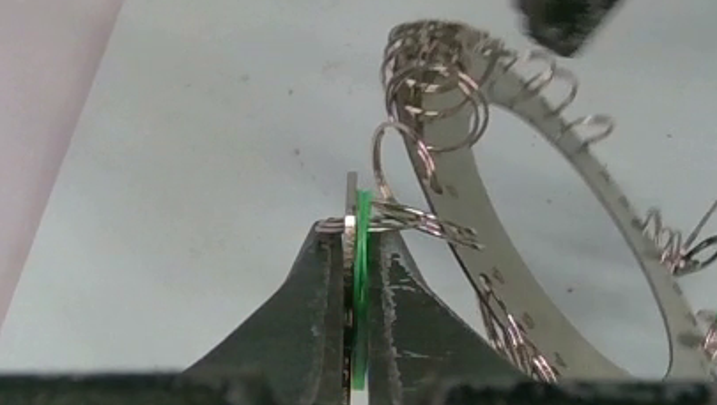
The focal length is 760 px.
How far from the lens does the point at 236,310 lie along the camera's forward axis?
555mm

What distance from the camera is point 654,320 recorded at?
384 millimetres

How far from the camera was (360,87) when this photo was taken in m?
0.518

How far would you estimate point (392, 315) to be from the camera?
0.319ft

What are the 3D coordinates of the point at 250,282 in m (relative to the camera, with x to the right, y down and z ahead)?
(-0.077, 0.056, 0.550)

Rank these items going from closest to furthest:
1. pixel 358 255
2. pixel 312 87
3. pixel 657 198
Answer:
pixel 358 255 → pixel 657 198 → pixel 312 87

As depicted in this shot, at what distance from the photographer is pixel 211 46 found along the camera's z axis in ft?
2.025

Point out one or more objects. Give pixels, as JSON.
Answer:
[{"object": "split rings", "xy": [432, 98]}, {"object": "keyring", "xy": [477, 221]}, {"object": "green key", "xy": [363, 301]}]

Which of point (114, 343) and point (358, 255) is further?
point (114, 343)

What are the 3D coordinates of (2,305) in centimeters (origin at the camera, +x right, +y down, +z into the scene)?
(-33.7, 9.6, 73.3)

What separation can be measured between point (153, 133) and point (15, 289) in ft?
0.736

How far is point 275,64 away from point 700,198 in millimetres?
319

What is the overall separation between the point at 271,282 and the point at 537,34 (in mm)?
443

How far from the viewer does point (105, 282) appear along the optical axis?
2.127 ft

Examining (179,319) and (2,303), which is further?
(2,303)

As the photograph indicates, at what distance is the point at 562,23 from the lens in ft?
0.357

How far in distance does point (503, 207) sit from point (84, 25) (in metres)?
0.449

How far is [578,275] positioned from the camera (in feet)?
1.343
